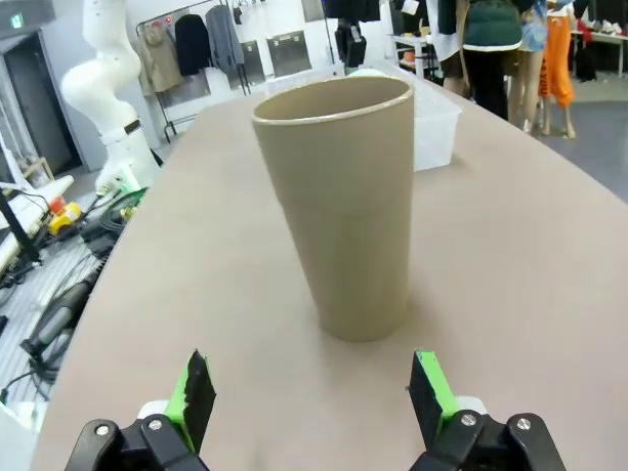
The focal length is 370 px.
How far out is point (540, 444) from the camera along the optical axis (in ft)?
0.255

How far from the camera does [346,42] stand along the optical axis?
0.543 m

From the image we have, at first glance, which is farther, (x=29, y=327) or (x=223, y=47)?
(x=223, y=47)

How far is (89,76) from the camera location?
0.696 m

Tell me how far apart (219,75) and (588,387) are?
412.4 centimetres

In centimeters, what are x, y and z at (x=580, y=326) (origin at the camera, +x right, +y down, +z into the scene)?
(19.2, 6.3, 21.3)

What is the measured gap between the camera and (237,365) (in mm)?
252

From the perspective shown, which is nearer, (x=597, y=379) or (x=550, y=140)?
(x=597, y=379)

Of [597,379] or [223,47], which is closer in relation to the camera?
[597,379]

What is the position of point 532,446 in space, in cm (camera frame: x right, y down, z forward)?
(6.0, 5.8, 7.8)

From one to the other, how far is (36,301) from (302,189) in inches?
29.34

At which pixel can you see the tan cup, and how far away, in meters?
[343, 207], 0.179 meters

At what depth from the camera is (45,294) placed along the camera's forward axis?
2.079ft

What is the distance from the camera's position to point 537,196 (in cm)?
35.1

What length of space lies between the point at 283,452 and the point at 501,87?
6.966 ft

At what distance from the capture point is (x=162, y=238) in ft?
1.387

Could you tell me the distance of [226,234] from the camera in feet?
1.313

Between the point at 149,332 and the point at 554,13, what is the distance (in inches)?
109.41
